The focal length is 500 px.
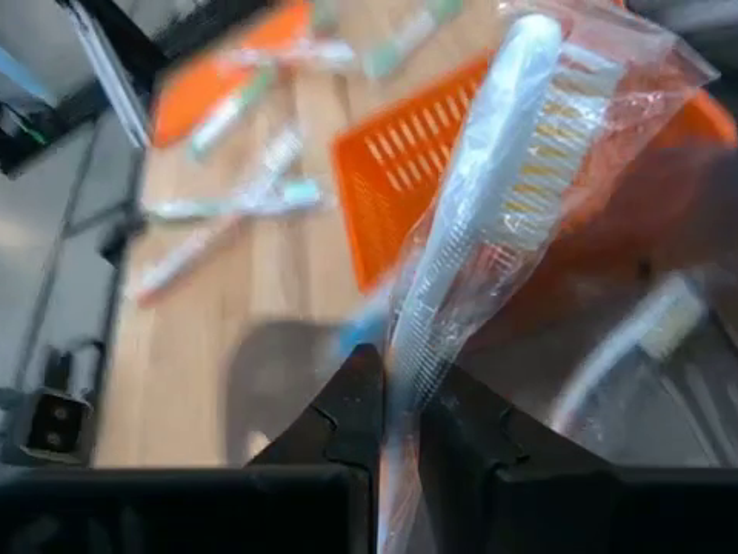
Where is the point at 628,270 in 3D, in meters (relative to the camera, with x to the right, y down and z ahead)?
(0.112, -0.003, 0.221)

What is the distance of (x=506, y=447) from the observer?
0.208 ft

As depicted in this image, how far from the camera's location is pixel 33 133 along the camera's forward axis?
63.2cm

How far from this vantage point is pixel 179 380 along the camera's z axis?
32.6 centimetres

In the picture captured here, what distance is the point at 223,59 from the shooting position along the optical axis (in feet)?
1.670

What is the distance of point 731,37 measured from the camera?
25.2 cm

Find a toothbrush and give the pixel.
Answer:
(494,170)

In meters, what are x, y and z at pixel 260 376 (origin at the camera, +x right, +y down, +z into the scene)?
(-0.066, 0.060, 0.296)

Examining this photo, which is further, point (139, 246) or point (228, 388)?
point (139, 246)

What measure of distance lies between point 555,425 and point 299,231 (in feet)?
0.696

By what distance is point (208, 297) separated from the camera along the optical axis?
1.158 feet

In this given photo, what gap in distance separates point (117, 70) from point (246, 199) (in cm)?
28.0

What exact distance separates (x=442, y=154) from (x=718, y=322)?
159mm

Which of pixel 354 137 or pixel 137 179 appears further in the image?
pixel 137 179

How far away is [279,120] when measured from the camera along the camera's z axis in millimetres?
417

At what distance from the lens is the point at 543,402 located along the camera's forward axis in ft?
0.702

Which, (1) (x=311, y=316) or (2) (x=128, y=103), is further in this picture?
(2) (x=128, y=103)

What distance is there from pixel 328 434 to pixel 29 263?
8.964ft
